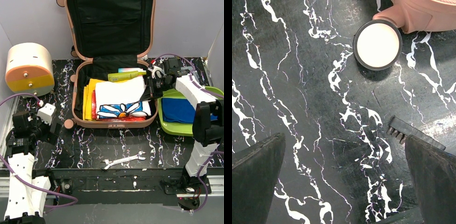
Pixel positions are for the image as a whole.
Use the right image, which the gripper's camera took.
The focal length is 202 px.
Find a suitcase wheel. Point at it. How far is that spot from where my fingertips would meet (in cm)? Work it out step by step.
Where the fingertips would meet: at (344, 137), depth ≈ 14.9 cm
Suitcase wheel: at (378, 44), depth ≈ 22.0 cm
Forward = object depth - fingertip depth = 22.0 - 14.9 = 7.1 cm
Right of the fingertips ≈ 3.6 cm
Down from the fingertips ≈ -9.4 cm
Total distance = √(forward² + right² + down²) = √(7.1² + 3.6² + (-9.4)²) = 12.3 cm
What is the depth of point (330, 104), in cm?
28.2
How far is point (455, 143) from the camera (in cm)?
26.4
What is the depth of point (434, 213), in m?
0.099
